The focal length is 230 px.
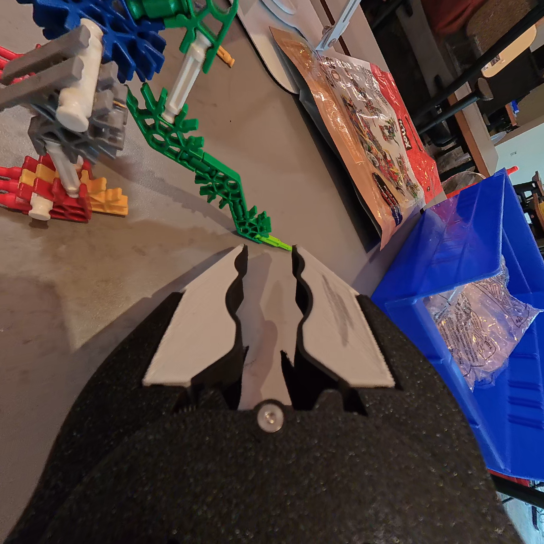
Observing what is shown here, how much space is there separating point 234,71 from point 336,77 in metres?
0.172

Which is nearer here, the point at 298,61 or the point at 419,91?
the point at 298,61

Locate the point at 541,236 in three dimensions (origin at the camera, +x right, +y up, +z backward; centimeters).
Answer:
(310.0, 41.2, -262.2)

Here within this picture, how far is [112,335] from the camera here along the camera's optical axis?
108 millimetres

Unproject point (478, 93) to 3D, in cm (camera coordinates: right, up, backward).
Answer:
(89.6, 77.7, -99.1)

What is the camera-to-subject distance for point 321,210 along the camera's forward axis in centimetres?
22.3

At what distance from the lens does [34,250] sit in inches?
3.91

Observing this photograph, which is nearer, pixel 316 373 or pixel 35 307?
pixel 316 373

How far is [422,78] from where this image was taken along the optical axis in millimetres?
1006

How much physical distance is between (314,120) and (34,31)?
0.677ft

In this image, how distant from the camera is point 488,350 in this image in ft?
0.826

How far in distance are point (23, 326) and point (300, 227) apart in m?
0.177

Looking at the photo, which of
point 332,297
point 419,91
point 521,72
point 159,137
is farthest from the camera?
point 521,72

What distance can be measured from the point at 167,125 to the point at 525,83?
2615 mm

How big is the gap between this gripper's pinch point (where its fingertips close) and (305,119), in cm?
17.6

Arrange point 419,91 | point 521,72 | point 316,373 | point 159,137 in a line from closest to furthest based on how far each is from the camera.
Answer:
point 316,373 < point 159,137 < point 419,91 < point 521,72

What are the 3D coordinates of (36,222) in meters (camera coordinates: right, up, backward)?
(-0.105, 0.022, -0.101)

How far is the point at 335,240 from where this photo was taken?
227 mm

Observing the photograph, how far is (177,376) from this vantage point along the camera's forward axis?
6.3cm

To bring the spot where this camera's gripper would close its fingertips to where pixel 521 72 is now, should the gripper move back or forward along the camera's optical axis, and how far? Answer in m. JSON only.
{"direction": "forward", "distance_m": 1.357}

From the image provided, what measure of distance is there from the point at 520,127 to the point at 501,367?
692.0 centimetres

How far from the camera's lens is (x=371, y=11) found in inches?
48.14

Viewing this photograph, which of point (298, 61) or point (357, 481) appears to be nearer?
point (357, 481)

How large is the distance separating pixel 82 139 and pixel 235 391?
13.3 cm

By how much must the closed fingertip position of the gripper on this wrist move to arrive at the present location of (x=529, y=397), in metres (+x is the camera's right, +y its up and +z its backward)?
(0.281, -0.153, -0.098)

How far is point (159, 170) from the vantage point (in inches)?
5.47

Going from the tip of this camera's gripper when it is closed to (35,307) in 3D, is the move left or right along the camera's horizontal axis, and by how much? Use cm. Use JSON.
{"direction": "left", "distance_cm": 9.9}
